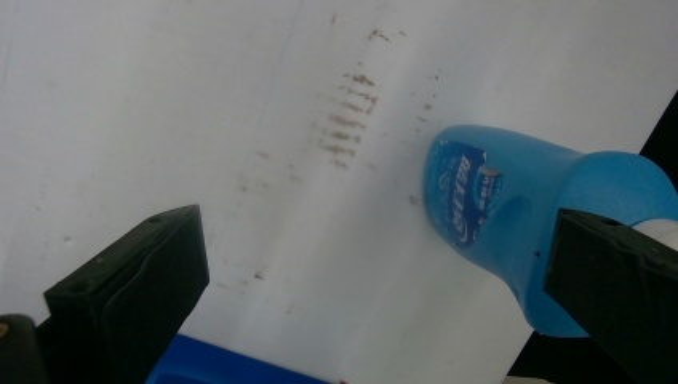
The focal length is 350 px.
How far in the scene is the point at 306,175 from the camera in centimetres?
27.8

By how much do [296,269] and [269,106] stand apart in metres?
0.14

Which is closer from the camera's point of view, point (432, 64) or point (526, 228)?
point (526, 228)

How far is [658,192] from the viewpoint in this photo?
4.81 inches

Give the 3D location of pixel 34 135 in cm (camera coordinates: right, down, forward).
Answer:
(-23.0, -4.3, 26.0)

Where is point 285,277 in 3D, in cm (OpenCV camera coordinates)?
(-4.6, 7.3, 29.8)

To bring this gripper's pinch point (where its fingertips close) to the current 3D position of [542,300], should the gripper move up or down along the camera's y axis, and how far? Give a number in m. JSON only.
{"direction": "down", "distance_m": 0.036}

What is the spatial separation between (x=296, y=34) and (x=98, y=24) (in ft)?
0.46

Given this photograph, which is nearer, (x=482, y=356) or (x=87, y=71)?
(x=87, y=71)

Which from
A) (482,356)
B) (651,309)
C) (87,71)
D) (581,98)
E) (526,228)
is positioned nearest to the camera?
(651,309)

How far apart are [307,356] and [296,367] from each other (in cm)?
1.6

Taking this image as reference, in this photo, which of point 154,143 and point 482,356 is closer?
point 154,143

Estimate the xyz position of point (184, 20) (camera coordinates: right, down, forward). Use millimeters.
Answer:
(-111, -124, 247)

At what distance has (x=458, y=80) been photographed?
10.54 inches

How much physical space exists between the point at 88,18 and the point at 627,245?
322 mm

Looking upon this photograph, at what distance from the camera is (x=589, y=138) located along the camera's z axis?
0.934ft

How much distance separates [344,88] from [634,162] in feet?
0.61

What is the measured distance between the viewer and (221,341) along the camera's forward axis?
1.014ft

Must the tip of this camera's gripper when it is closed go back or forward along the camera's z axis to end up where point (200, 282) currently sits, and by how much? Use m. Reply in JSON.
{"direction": "back", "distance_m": 0.022}

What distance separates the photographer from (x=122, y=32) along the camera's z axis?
24.7 cm

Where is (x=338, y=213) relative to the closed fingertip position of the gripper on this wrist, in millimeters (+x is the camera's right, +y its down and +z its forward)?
(-11, 10, 174)

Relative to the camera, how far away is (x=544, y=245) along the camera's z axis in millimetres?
131

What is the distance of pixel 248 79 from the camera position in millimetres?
259

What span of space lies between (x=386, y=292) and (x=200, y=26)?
25.8cm

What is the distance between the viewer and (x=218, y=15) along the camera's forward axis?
0.813 feet

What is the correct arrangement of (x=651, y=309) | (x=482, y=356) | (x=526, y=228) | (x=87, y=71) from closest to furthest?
1. (x=651, y=309)
2. (x=526, y=228)
3. (x=87, y=71)
4. (x=482, y=356)

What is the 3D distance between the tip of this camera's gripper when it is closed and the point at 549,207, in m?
0.07
